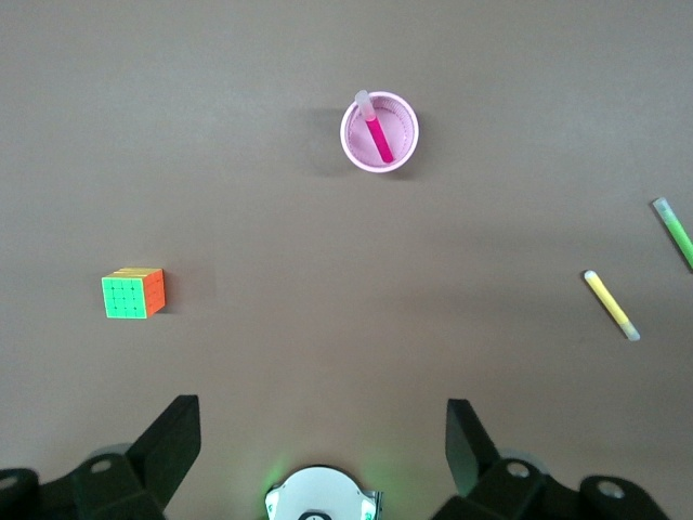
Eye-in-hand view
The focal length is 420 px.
The point at (410, 329) is how far from the point at (422, 432), in centimetres? 18.2 centimeters
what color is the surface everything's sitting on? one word Gray
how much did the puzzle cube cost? Can't tell the cube's price from a photo.
please estimate depth for the point at (238, 237)
Report lengths in centimetres. 62.0 centimeters
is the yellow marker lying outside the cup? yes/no Yes, it's outside
Along the viewing direction, how far away is the point at (410, 329), in centimetres? 64.3 centimeters
Which of the table @ (324, 418) and the point at (532, 169) is the camera farther from? the table @ (324, 418)
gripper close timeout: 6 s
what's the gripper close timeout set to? 6 s
